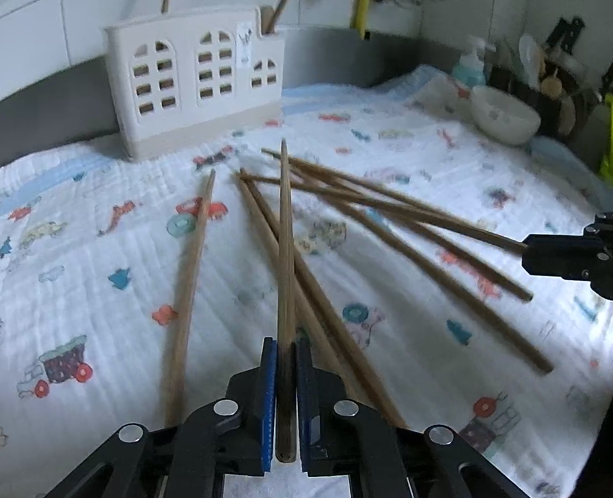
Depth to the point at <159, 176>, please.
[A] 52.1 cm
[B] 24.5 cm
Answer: [B]
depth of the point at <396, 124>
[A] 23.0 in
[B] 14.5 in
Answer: [B]
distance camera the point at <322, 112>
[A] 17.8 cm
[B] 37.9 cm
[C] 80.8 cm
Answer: [B]
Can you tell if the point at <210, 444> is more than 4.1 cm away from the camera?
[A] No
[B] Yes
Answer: [B]
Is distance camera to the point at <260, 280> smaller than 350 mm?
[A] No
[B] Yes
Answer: [B]
